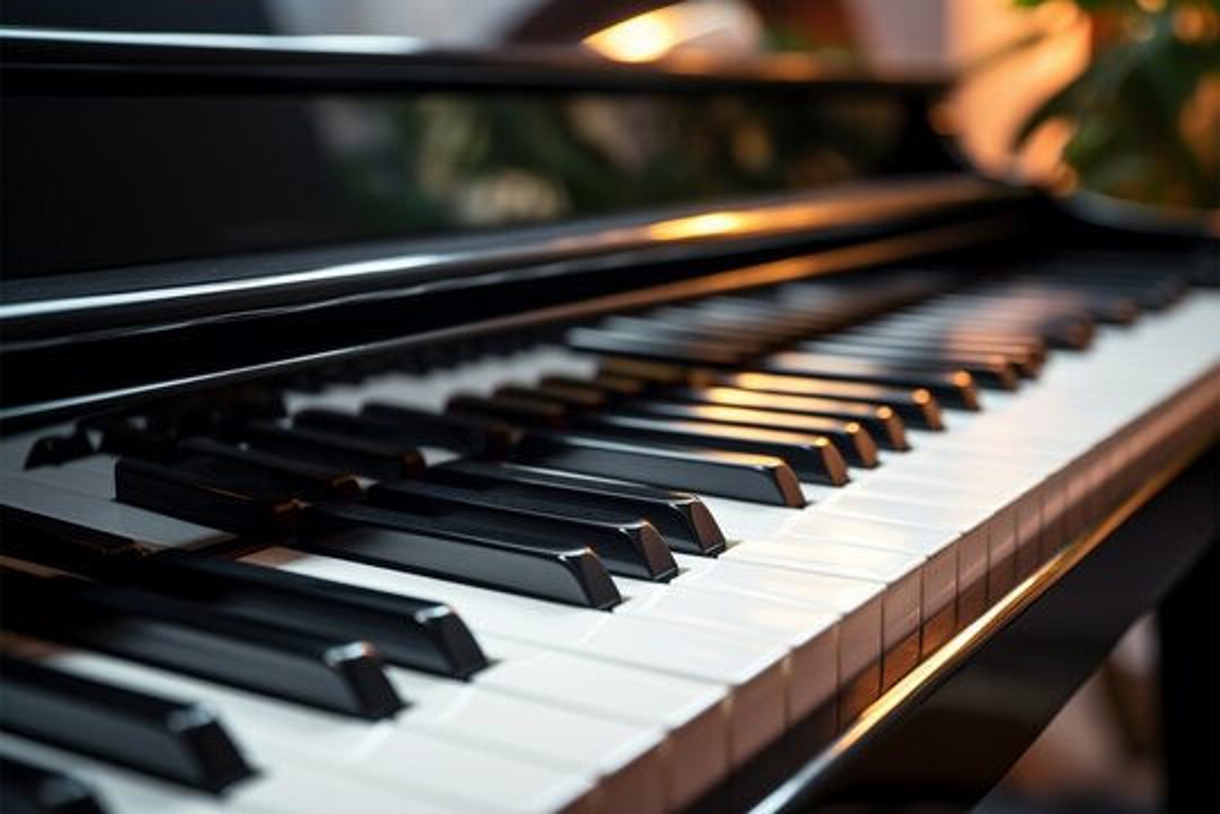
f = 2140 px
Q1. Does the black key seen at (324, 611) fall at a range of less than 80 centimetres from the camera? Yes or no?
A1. Yes.

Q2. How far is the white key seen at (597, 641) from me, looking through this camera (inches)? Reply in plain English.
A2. In this image, the depth of the white key seen at (597, 641) is roughly 18.2 inches.

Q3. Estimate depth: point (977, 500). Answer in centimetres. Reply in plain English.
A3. The distance from the camera to point (977, 500) is 58.0 centimetres.

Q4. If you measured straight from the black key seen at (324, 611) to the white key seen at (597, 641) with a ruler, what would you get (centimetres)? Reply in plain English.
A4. In the real scene, the black key seen at (324, 611) and the white key seen at (597, 641) are separated by 5.9 centimetres, point to point.

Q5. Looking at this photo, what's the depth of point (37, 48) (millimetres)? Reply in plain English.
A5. From where the picture was taken, point (37, 48) is about 566 millimetres away.

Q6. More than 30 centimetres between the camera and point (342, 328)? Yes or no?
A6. Yes.

